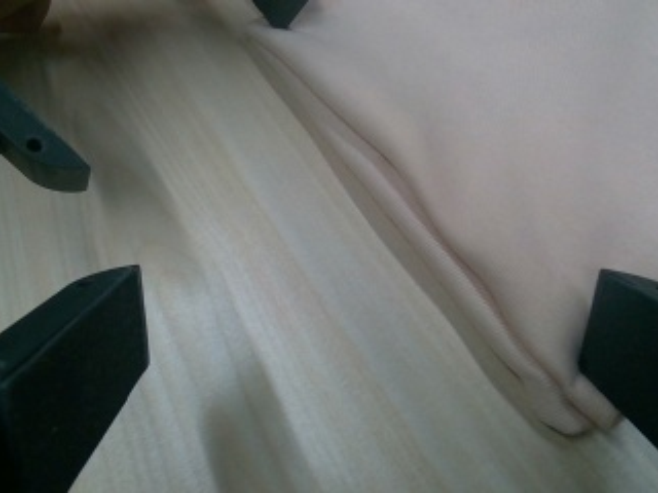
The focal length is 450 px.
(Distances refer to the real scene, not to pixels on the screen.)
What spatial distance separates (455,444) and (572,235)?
0.199 feet

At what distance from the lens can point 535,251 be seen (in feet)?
0.377

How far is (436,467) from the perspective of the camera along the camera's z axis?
96mm

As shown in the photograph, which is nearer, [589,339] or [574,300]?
[589,339]

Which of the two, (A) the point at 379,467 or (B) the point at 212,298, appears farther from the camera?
(B) the point at 212,298

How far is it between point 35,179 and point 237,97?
7.5cm

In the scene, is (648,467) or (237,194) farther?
(237,194)

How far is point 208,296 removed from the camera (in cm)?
12.4

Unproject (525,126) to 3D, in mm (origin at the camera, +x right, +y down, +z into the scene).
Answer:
(58, -36, 134)

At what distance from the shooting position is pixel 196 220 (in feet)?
0.451

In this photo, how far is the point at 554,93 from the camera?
0.138m

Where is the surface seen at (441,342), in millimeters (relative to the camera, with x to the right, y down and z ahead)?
(27, 23, 108)

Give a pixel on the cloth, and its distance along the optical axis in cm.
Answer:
(541, 132), 13.2 cm

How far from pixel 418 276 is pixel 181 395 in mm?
68

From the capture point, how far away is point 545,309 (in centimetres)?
10.8

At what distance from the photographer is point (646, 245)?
0.111m

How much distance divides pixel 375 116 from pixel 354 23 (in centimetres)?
4.8

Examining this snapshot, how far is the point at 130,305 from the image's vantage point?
0.250 feet
